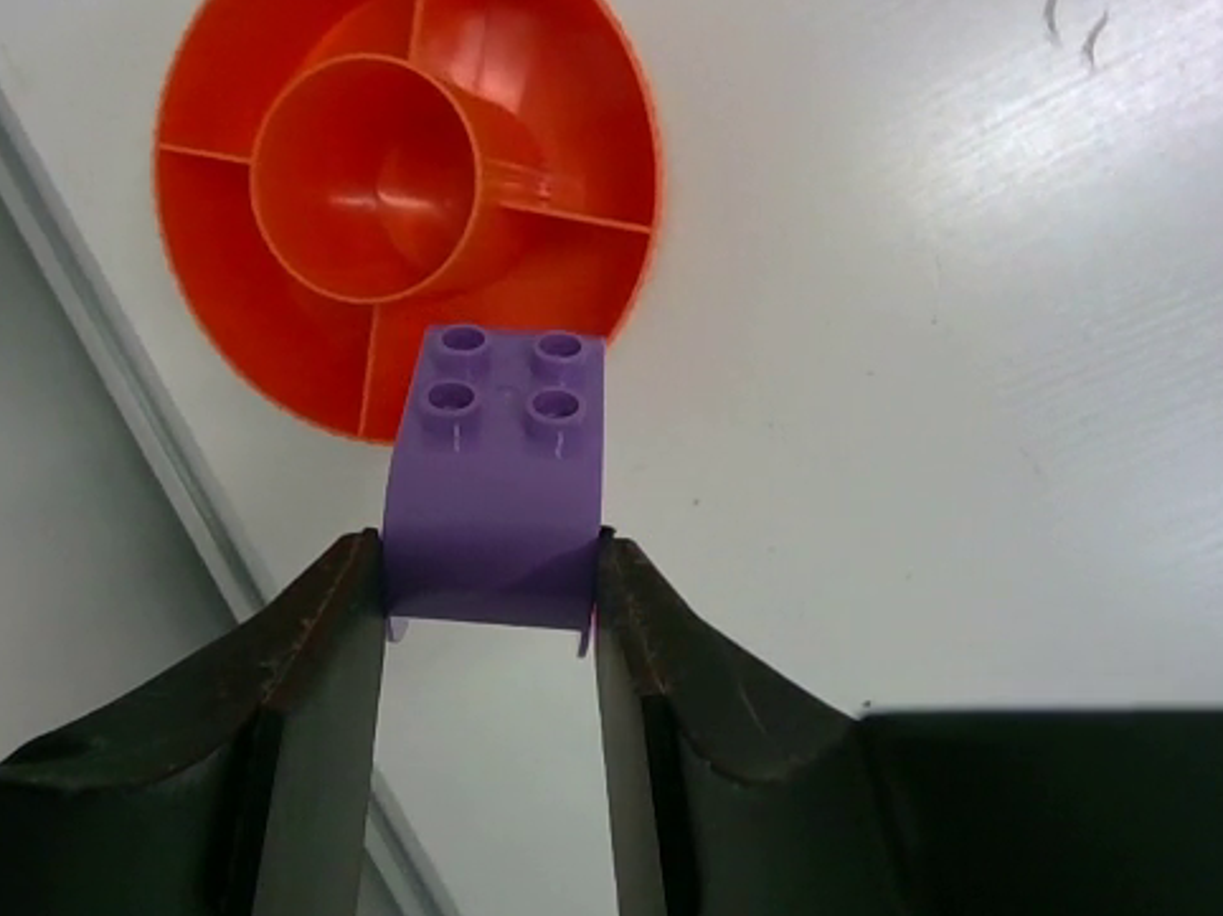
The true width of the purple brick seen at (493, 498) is 32 millimeters.
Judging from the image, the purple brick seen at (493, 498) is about 50 millimeters long.
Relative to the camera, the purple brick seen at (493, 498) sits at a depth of 149 millimeters.
